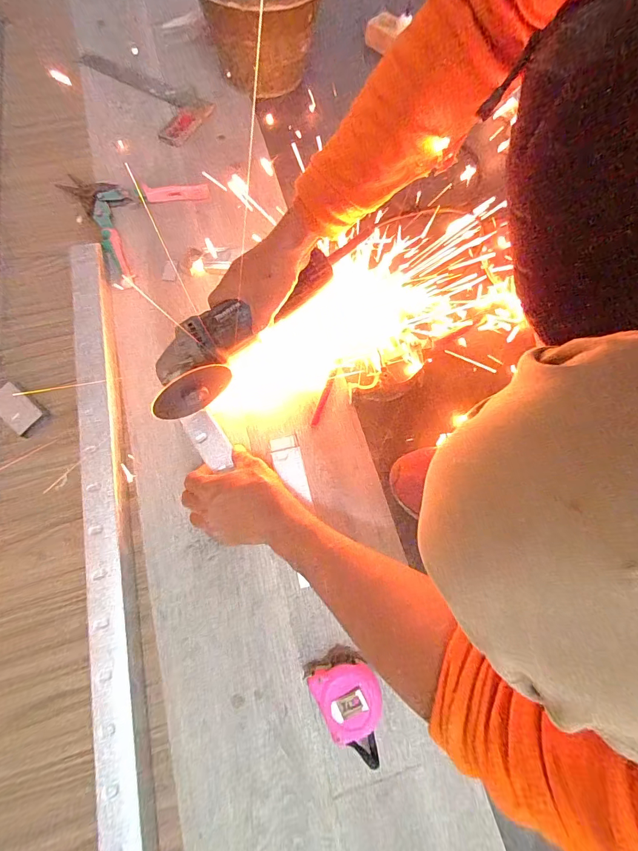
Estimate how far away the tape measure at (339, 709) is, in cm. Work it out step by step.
Edge pixels: (326, 654), (379, 765)
True size ≈ 13.0 cm
Apparent size = sqrt((379 - 326)^2 + (765 - 654)^2) = 123 px
Focal length ≈ 380 px
Depth = focal length * true size / apparent size = 380 * 13.0 / 123 = 40.2 cm
